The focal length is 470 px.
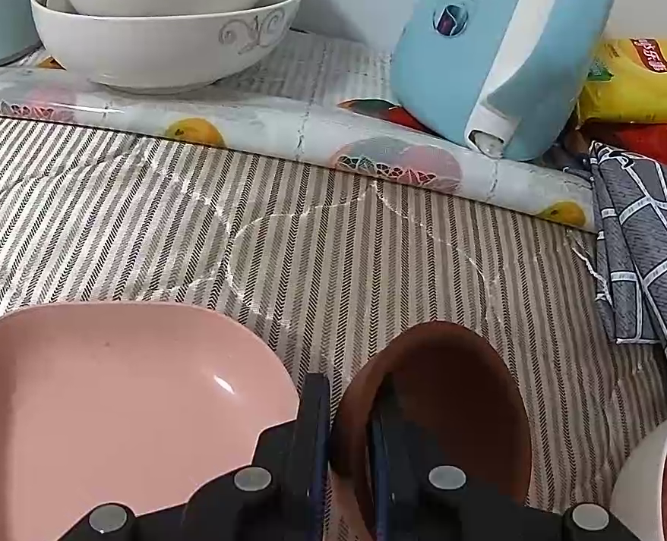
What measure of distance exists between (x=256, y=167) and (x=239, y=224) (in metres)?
0.046

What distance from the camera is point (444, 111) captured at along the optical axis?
30.2 centimetres

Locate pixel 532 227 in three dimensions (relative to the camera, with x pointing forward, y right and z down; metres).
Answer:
(0.300, 0.137, -0.030)

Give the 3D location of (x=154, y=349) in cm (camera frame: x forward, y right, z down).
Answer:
(17.7, -7.2, 3.2)

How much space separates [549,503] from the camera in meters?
0.192

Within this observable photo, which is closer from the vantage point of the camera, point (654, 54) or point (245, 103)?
point (245, 103)

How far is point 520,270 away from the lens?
0.275 metres

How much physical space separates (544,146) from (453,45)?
0.108 m

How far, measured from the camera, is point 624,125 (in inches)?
13.55

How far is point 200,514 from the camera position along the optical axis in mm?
67

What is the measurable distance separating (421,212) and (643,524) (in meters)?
0.215

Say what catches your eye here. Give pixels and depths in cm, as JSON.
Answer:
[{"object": "pink plate", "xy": [87, 441], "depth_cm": 15.8}, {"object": "pale blue kettle", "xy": [505, 23], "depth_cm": 24.1}, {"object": "brown bowl", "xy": [452, 418], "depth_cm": 13.4}]

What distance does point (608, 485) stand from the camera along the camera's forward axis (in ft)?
0.665

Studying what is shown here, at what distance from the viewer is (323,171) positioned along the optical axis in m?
0.286

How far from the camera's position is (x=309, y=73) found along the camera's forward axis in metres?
0.350

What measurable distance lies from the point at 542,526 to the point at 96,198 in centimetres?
25.7

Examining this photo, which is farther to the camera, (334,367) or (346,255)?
(346,255)

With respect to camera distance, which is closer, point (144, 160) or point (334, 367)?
point (334, 367)
